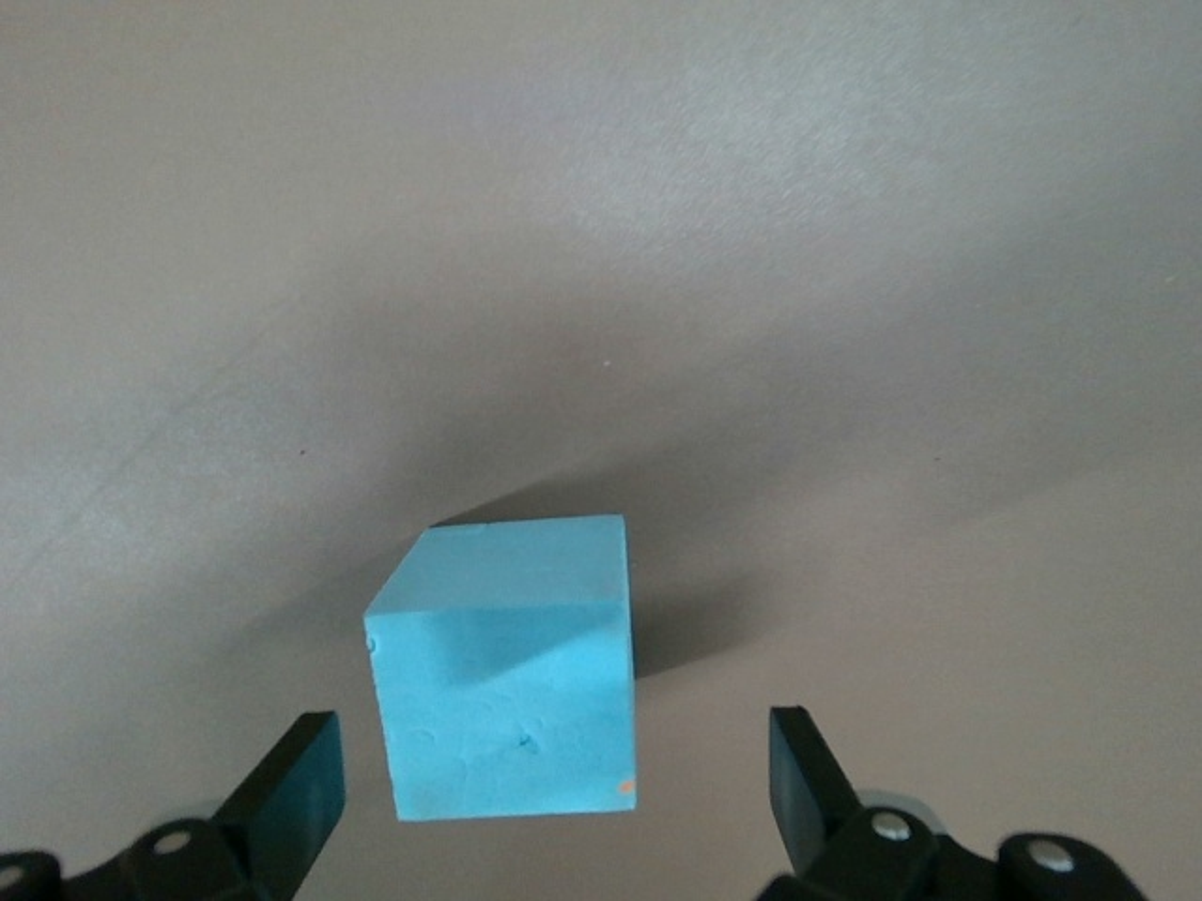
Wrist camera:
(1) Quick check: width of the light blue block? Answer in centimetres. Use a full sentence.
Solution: Side to side, the width of the light blue block is about 6.2 cm.
